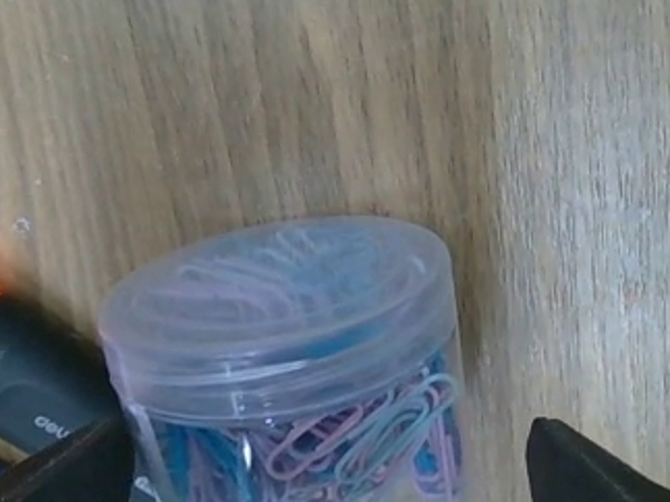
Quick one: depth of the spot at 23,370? Its depth is about 16.2 cm.
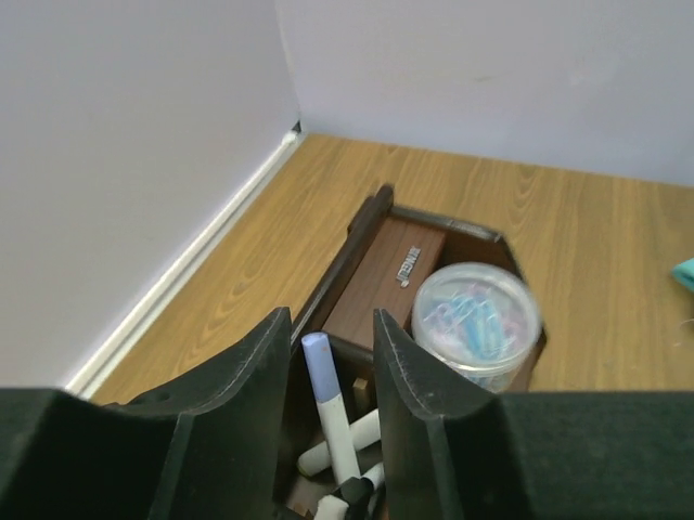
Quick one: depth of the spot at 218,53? Its depth is about 45.6 cm.
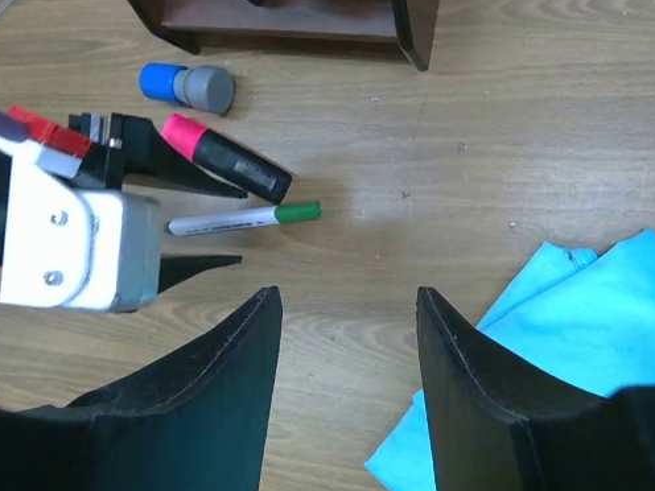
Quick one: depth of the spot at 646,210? Its depth is about 28.6 cm.
